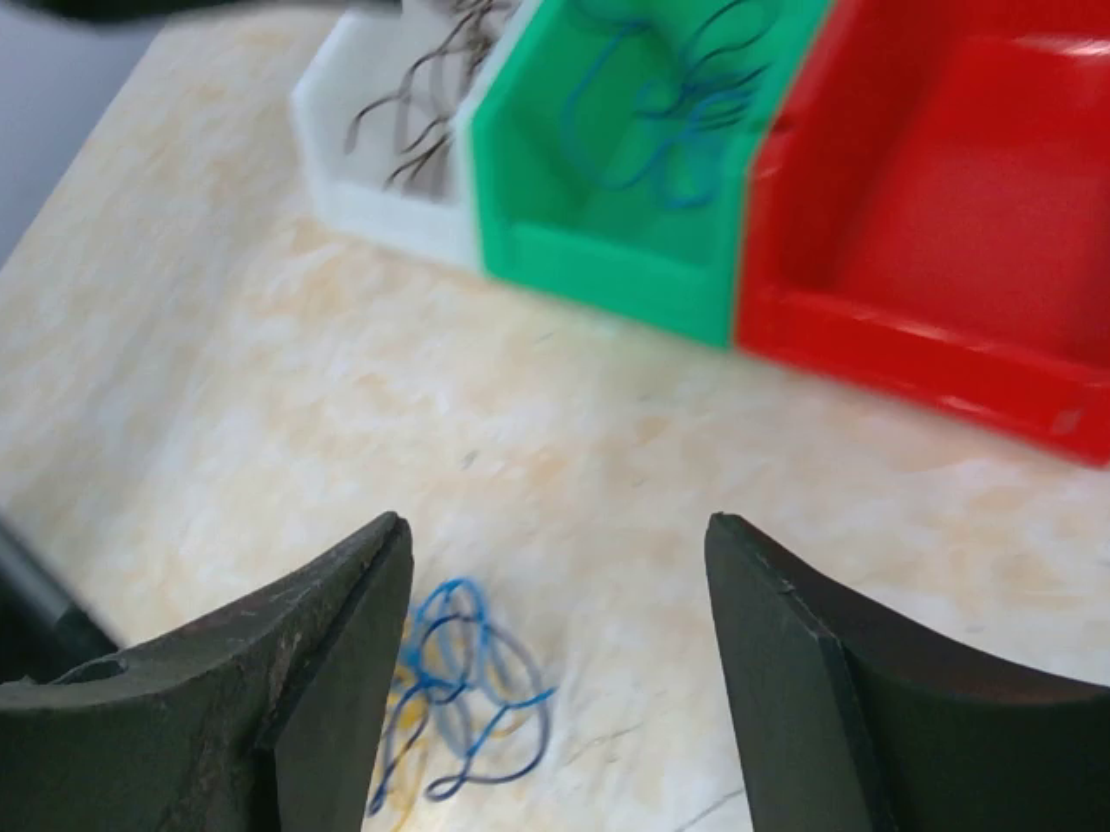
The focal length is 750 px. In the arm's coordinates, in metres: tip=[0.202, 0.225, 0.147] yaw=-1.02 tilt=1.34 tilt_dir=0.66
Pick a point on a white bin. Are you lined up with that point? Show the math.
White bin: pixel (425, 226)
Spot straight below the gripper: (732, 634)
Gap right in the image ≈ -0.114 m
Gap up in the image ≈ 0.183 m
Image right, in the arm's axes = (cos(yaw), sin(yaw)) = (cos(-1.02), sin(-1.02)) = (0.523, -0.852)
Image up, in the arm's axes = (-sin(yaw), cos(yaw)) = (0.852, 0.523)
Move = gap right × image right + gap up × image up = -0.114 × (0.523, -0.852) + 0.183 × (0.852, 0.523) = (0.096, 0.193) m
Goal = tip + move = (0.202, 0.225) + (0.096, 0.193) = (0.298, 0.418) m
Distance to move = √(0.096² + 0.193²) = 0.216 m
Lined up (within 0.02 m)? 0.216 ≥ 0.02, so no
